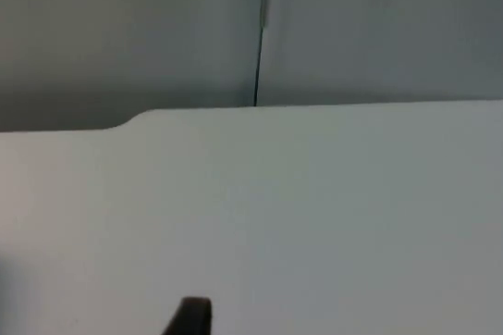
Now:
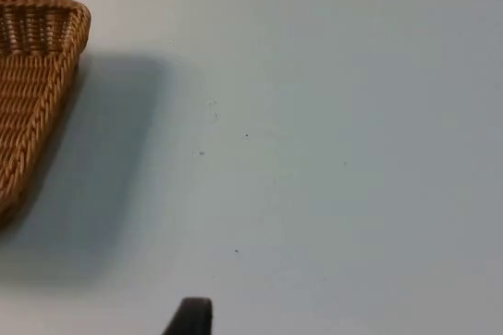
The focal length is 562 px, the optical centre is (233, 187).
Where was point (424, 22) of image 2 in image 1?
[307, 163]
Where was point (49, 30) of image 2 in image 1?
out of view
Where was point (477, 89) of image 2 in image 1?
[373, 257]
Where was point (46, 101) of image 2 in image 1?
out of view
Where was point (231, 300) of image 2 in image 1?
out of view
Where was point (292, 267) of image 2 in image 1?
out of view
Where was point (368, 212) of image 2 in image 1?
out of view
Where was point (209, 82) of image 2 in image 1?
[67, 291]
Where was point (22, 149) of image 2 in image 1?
out of view
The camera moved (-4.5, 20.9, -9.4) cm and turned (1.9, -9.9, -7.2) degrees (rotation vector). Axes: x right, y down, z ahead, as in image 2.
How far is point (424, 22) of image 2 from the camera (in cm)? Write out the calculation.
Same point in image 1: (307, 163)
Lens distortion: small
Corrected for the turn = (307, 163) rotated by (-1.9, 9.9, 7.2) degrees = (410, 197)
Disparity in y = 197 − 22 = 175 px
Pixels from centre = 197 − 187 = 10 px
Depth = (focal length × move down − pixels from centre × move ahead) ÷ disparity = (562 × 20.9 − 10 × (-9.4)) ÷ 175 = (11745.8 − (-94)) ÷ 175 = 11839.8 ÷ 175 = 67.7 cm
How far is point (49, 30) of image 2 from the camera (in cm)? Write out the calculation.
Same point in image 1: out of view, so can't triangulate
Estimated depth ≈ 61.2 cm
